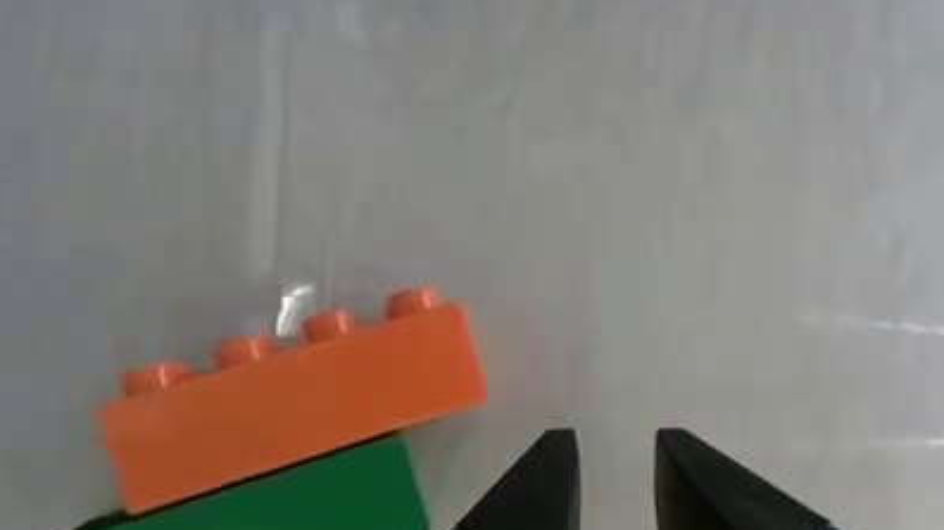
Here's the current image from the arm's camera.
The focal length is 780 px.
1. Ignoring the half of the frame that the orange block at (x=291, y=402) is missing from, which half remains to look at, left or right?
left
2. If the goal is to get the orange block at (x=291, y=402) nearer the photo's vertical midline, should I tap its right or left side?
left
